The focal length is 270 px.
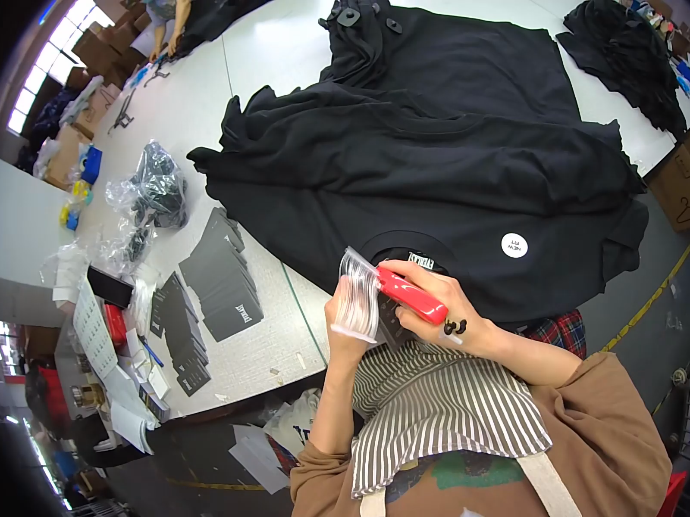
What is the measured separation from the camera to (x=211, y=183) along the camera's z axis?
1.443ft

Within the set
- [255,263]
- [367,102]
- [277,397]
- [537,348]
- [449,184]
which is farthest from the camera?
[277,397]

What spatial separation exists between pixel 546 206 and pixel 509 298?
0.155 m

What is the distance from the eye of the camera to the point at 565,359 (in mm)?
252

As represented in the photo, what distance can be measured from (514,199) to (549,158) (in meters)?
0.090

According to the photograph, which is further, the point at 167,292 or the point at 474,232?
the point at 167,292

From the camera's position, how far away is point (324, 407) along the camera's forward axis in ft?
1.112

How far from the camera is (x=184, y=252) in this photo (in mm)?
552

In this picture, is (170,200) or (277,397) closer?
(170,200)

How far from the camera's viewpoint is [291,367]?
432 millimetres

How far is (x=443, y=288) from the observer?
27.3 cm

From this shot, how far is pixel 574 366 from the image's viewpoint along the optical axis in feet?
0.810

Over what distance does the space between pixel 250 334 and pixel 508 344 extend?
42.7 cm

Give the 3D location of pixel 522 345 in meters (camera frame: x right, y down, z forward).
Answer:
(0.222, 0.112, 0.267)

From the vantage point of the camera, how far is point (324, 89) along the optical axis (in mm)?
366

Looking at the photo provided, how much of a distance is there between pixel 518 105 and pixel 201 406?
0.921 m

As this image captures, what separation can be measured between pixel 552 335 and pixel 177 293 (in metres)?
0.940

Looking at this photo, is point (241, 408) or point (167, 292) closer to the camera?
point (167, 292)

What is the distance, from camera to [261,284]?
0.474 m

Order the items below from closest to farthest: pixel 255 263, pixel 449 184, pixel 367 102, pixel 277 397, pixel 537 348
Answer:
1. pixel 537 348
2. pixel 449 184
3. pixel 367 102
4. pixel 255 263
5. pixel 277 397

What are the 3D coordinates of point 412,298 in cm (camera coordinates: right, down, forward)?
(7.0, 4.2, 27.0)

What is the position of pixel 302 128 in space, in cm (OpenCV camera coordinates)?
(-6.8, -19.3, 36.0)

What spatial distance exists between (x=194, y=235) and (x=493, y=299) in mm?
609
